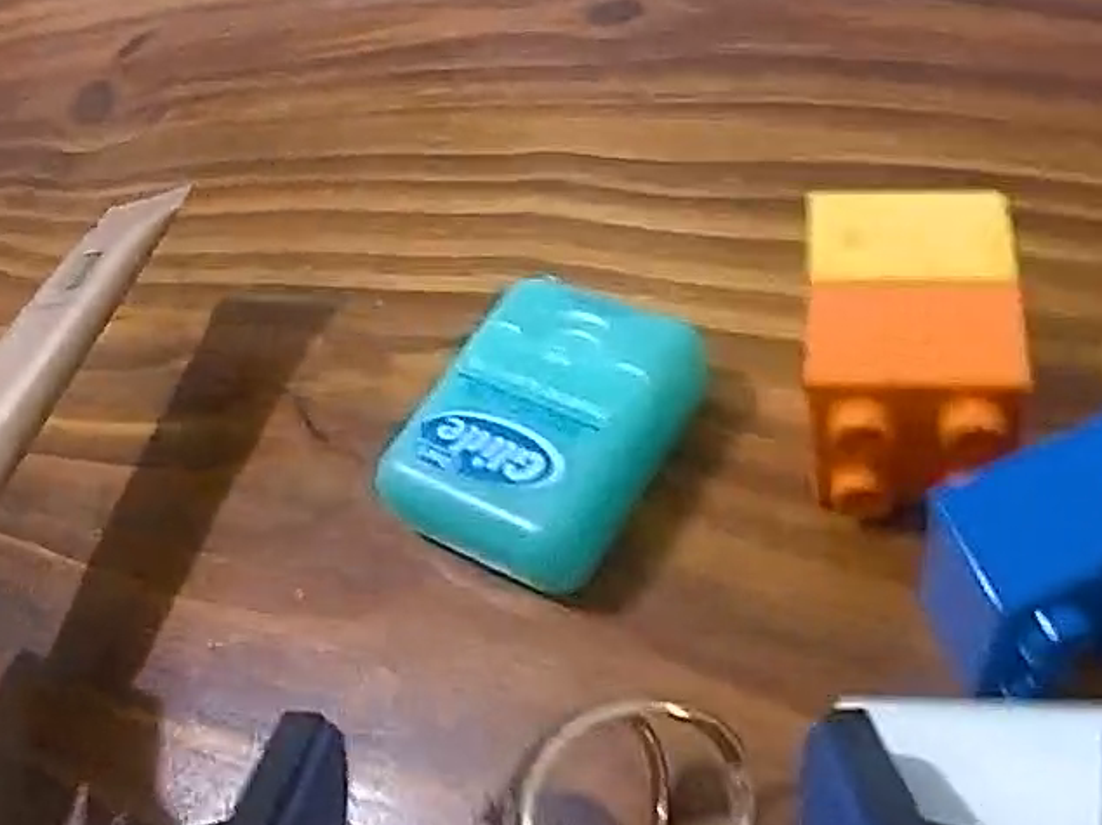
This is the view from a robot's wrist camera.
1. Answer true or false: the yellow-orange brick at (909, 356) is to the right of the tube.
True
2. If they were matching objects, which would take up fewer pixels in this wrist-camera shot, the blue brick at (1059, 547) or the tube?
The tube
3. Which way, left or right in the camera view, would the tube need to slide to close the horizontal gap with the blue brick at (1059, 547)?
Right
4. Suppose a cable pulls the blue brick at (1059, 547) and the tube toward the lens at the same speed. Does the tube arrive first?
No
